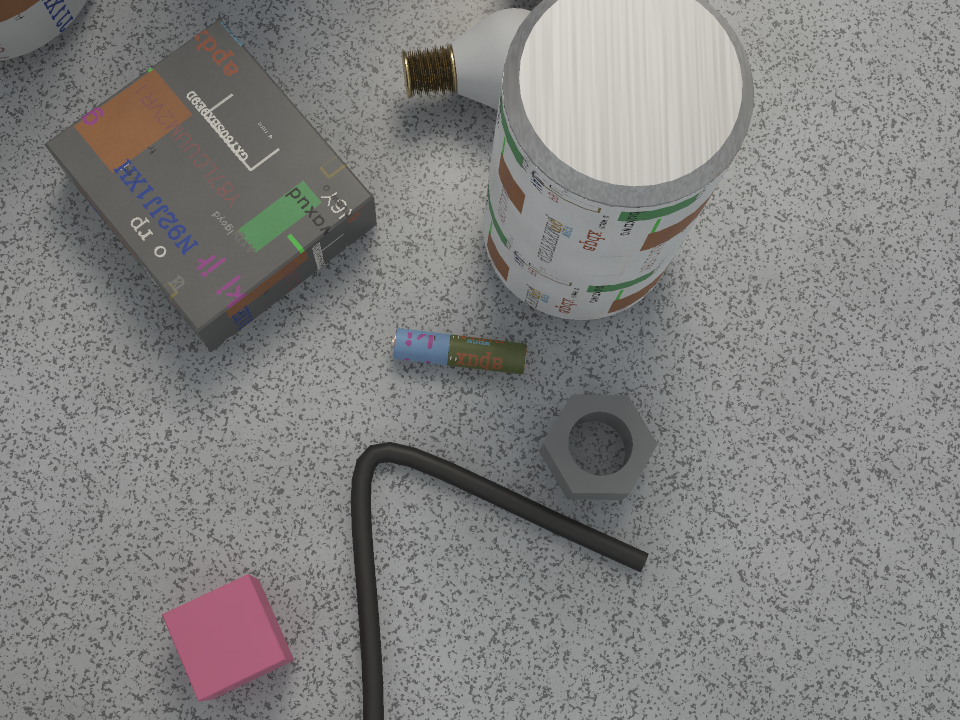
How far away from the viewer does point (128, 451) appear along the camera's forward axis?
17.21 inches

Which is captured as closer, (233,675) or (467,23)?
(233,675)

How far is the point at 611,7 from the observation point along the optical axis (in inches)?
13.66

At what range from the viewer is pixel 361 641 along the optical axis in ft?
1.383

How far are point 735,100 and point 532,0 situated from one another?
6.26 inches

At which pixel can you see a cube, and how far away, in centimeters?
(227, 637), 39.8 centimeters

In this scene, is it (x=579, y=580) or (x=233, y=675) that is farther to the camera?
(x=579, y=580)

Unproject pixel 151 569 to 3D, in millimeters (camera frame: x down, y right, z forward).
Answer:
(68, -106, 429)

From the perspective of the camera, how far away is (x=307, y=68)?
471 millimetres

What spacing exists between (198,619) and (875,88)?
298 mm

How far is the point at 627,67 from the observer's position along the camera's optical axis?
343 millimetres

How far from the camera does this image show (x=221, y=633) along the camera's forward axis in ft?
1.305

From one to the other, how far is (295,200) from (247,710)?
0.163 m

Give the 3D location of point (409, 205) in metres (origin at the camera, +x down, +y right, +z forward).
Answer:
(-0.054, -0.024, 0.461)

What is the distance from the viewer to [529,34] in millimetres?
344

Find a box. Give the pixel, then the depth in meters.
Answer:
[215, 183], 0.429 meters

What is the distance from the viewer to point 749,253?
0.462 m

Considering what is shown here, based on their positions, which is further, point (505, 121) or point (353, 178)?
point (353, 178)

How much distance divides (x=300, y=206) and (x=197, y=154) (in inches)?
1.50
